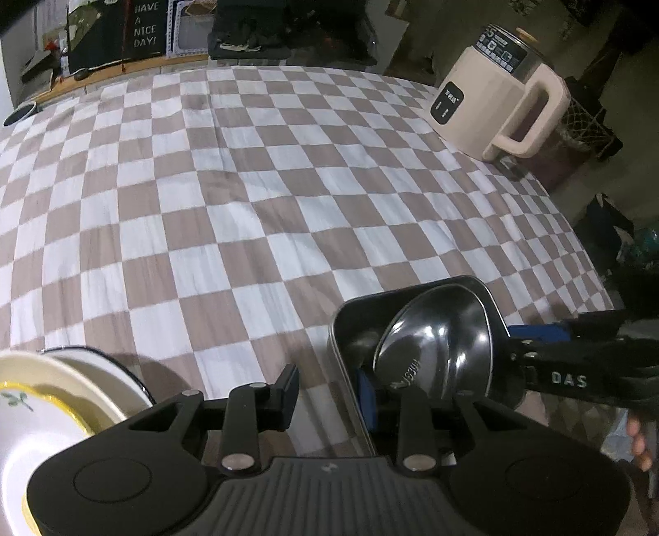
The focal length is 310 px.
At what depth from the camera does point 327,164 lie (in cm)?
28.5

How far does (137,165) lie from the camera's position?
223mm

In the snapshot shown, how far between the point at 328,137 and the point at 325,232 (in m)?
0.138

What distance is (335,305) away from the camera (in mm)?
219

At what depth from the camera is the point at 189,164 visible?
0.239 m

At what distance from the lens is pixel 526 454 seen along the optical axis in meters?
0.055

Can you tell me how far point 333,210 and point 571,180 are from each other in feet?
6.788

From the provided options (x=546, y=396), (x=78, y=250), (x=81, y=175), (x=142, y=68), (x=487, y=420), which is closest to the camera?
(x=487, y=420)

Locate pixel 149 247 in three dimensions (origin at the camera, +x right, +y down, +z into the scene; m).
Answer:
(-0.132, -0.039, 0.197)

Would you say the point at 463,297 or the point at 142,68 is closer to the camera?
the point at 463,297

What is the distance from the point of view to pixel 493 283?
280 millimetres

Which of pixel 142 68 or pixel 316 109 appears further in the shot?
pixel 142 68

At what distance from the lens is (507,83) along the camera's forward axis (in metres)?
0.276

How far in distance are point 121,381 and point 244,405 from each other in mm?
84

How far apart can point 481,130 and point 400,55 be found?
235.6cm

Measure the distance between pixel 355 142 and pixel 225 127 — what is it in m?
0.145

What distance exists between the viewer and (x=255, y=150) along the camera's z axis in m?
0.268

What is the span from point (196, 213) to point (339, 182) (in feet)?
0.443

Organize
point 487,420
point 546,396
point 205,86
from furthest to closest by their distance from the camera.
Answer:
point 205,86, point 546,396, point 487,420

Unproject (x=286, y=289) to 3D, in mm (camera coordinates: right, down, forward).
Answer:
(-29, -8, 214)

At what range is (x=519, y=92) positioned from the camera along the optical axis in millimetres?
280

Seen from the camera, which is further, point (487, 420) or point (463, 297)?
point (463, 297)

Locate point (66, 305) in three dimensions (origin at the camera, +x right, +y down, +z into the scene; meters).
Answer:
(-0.184, 0.003, 0.158)
